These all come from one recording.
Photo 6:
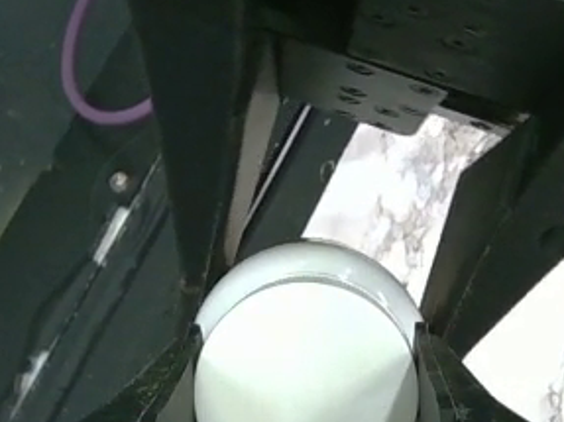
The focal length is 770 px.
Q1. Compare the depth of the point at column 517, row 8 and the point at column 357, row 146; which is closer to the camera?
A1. the point at column 517, row 8

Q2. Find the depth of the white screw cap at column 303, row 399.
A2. approx. 0.130 metres

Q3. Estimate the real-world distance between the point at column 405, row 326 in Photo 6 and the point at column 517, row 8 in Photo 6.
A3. approx. 0.057 metres

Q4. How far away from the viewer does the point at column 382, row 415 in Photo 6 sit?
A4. approx. 0.129 metres

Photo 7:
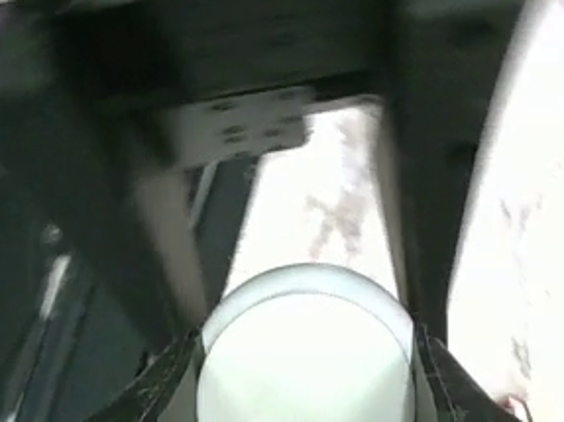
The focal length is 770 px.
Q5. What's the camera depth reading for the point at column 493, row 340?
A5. approx. 0.401 metres

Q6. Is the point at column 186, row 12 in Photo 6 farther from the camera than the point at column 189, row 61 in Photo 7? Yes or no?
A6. no

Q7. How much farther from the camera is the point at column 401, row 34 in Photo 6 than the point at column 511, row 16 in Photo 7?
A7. 0.021 metres

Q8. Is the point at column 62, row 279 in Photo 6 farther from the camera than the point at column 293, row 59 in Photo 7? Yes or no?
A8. yes

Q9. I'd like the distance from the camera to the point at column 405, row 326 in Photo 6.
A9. approx. 0.136 metres

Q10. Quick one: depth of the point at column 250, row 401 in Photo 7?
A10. approx. 0.134 metres

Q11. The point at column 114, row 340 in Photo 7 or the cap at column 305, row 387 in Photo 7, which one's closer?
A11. the cap at column 305, row 387 in Photo 7

